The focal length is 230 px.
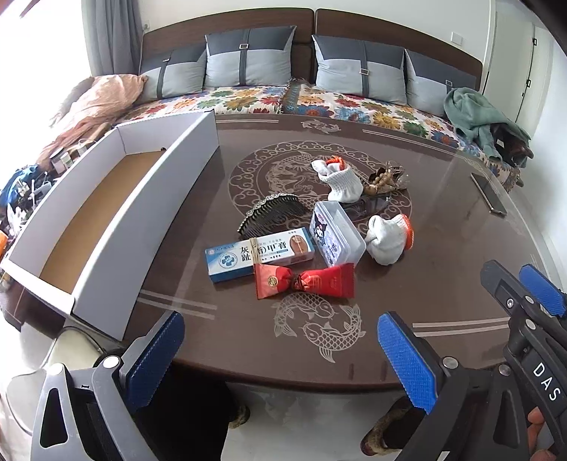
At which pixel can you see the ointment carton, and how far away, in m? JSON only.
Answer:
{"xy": [263, 255], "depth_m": 0.295}

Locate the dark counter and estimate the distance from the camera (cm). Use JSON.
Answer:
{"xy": [435, 271], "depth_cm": 30.6}

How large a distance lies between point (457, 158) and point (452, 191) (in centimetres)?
26.0

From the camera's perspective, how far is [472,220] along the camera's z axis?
39.1cm

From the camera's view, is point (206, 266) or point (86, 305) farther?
point (206, 266)

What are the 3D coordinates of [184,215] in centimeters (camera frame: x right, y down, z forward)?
(-17.3, -2.8, 37.7)

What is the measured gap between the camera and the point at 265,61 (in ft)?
3.651

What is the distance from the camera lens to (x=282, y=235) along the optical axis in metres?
0.315

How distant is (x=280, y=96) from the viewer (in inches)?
39.06

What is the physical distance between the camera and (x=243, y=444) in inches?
18.10

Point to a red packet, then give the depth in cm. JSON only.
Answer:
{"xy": [304, 281], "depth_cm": 27.2}

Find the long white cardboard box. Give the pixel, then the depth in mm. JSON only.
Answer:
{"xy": [109, 226], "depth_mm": 222}

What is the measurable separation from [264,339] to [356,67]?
1.425m

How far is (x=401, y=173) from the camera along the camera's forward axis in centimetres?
40.9

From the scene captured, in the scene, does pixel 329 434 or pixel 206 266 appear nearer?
pixel 206 266

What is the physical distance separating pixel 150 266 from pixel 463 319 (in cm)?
48.5

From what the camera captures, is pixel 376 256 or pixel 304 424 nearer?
pixel 376 256

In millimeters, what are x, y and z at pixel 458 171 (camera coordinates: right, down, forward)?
(518, -184, 524)

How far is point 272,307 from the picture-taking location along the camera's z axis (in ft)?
0.895

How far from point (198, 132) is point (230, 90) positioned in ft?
3.224

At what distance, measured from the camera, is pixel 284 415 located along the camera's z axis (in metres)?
0.530
